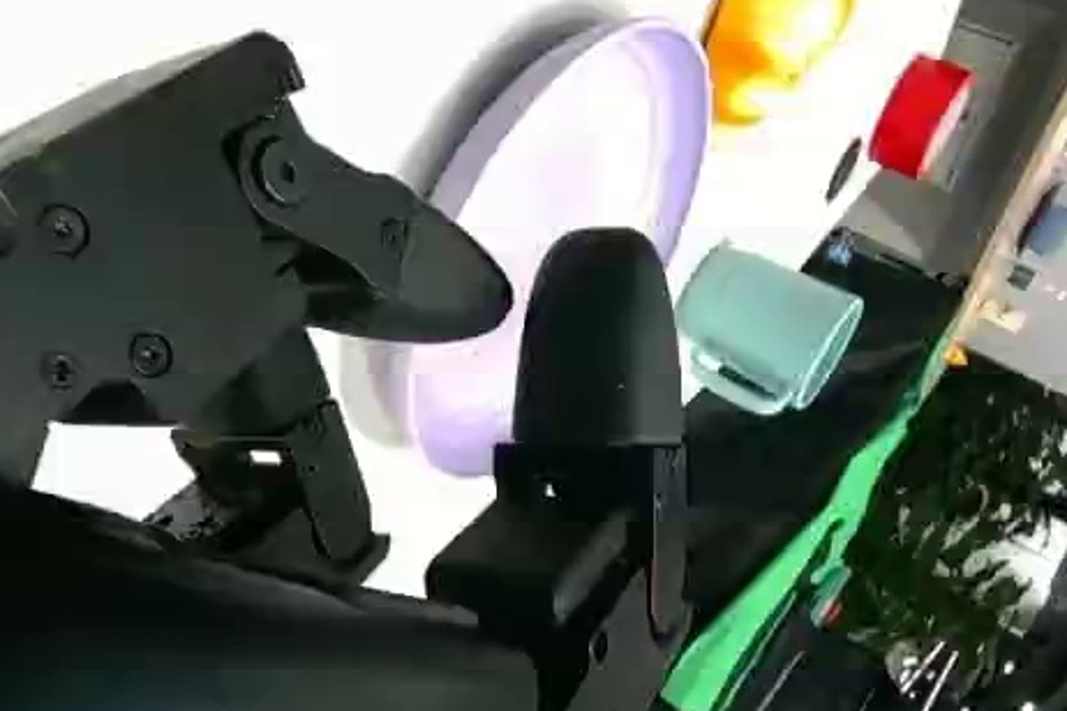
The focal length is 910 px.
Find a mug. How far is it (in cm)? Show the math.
Position in the image: (765, 333)
Edge pixels: (726, 399), (788, 265)
Apparent size = √((788 - 726)² + (399 - 265)²) = 148 px
Real size ≈ 9.1 cm
Distance from the camera = focal length × real size / apparent size = 910 × 9.1 / 148 = 56.0 cm
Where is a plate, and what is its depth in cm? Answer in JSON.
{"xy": [576, 169], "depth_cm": 36.2}
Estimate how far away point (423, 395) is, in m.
0.331
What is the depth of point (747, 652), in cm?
111.0
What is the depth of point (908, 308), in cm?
118.6
